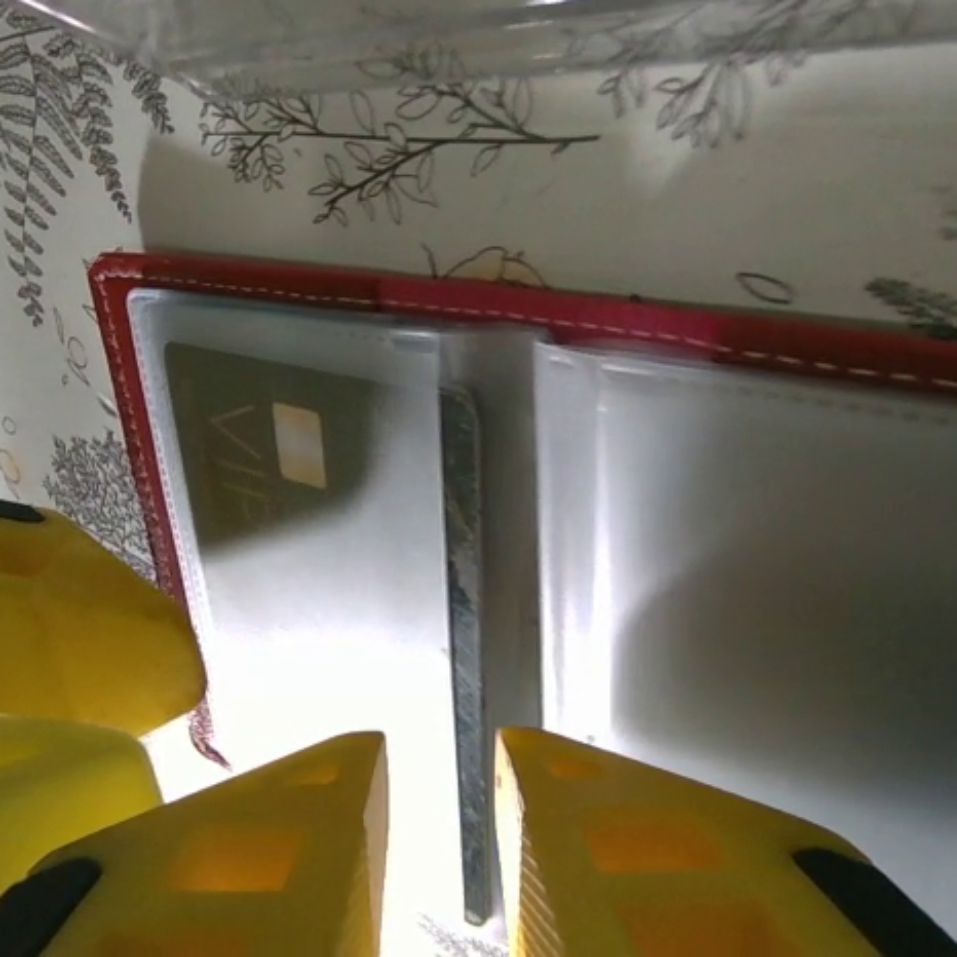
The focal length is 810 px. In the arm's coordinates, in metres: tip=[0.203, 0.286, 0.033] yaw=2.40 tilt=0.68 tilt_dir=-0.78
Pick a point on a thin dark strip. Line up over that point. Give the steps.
Thin dark strip: at (465, 647)
Spot straight below the gripper: (516, 700)
Offset right in the picture ≈ -0.008 m
Offset up in the picture ≈ 0.005 m
Picture right, in the arm's axes = (cos(yaw), sin(yaw)) = (cos(2.40), sin(2.40)) = (-0.737, 0.675)
Picture up, in the arm's axes = (-sin(yaw), cos(yaw)) = (-0.675, -0.737)
Move = offset right · picture right + offset up · picture up = -0.008 · (-0.737, 0.675) + 0.005 · (-0.675, -0.737) = (0.003, -0.009) m
Goal = tip + move = (0.203, 0.286) + (0.003, -0.009) = (0.206, 0.277) m
Length of the move = √(0.003² + (-0.009)²) = 0.009 m
Lined up already (within 0.02 m)? 0.009 < 0.02, so yes
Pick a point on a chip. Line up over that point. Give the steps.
Chip: at (300, 446)
Spot straight below the gripper: (516, 700)
Offset right in the picture ≈ -0.034 m
Offset up in the picture ≈ 0.028 m
Picture right, in the arm's axes = (cos(yaw), sin(yaw)) = (cos(2.40), sin(2.40)) = (-0.737, 0.675)
Picture up, in the arm's axes = (-sin(yaw), cos(yaw)) = (-0.675, -0.737)
Move = offset right · picture right + offset up · picture up = -0.034 · (-0.737, 0.675) + 0.028 · (-0.675, -0.737) = (0.006, -0.044) m
Goal = tip + move = (0.203, 0.286) + (0.006, -0.044) = (0.209, 0.242) m
Length of the move = √(0.006² + (-0.044)²) = 0.044 m
Lined up already (within 0.02 m)? 0.044 ≥ 0.02, so no
